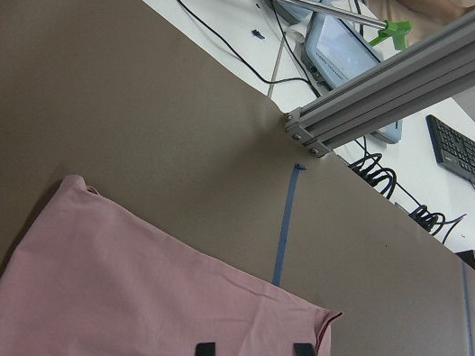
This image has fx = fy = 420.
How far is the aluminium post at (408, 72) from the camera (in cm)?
44.1
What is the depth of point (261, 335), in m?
0.39
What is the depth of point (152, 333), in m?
0.32
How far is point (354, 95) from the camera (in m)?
0.45
